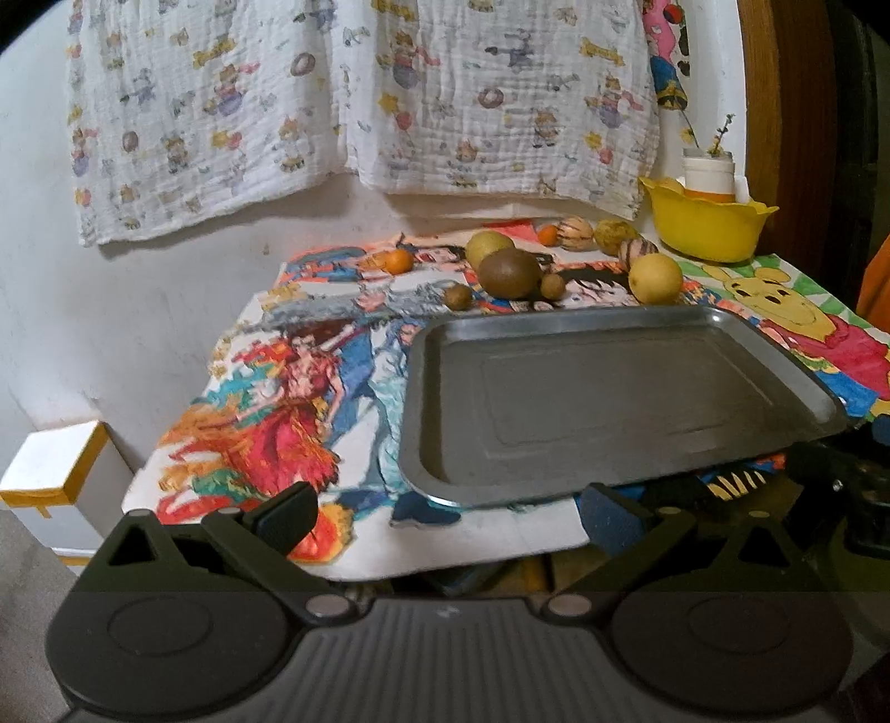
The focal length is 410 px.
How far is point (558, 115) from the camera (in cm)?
49.0
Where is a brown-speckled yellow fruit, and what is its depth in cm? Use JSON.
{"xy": [656, 277], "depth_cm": 35.8}
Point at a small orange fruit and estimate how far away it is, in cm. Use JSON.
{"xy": [400, 262], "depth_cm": 47.9}
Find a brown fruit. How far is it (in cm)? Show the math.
Pixel: (508, 272)
Opposite edges: (477, 273), (541, 273)
Span in pixels = 541 - 477 = 64 px
Actual span ≈ 6.5 cm
Distance = focal length × actual span / span in pixels = 410 × 6.5 / 64 = 41.6 cm
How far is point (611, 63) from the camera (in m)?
0.432
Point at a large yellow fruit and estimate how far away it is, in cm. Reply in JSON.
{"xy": [486, 242], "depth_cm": 43.9}
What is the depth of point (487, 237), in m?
0.442
